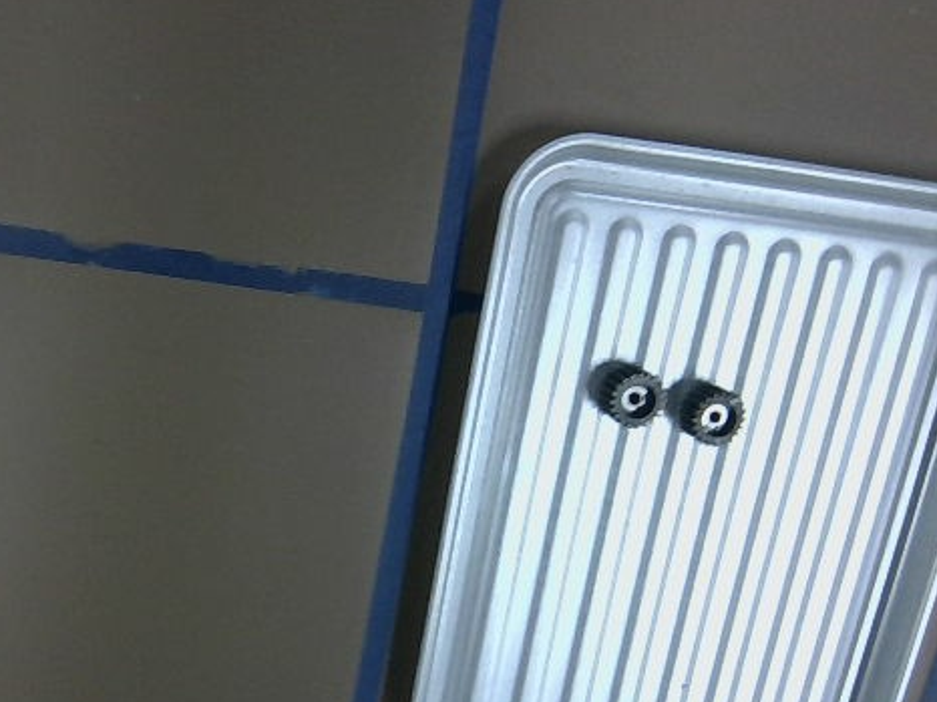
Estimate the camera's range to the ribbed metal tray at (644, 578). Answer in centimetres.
Roughly 36.3 centimetres from the viewpoint.

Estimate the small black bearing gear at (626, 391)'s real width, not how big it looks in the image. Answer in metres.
Something like 0.027 metres.

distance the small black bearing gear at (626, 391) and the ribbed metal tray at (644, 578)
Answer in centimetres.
Around 7.9 centimetres, point to point.

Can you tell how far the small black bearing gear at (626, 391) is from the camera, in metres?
Depth: 0.335 metres.

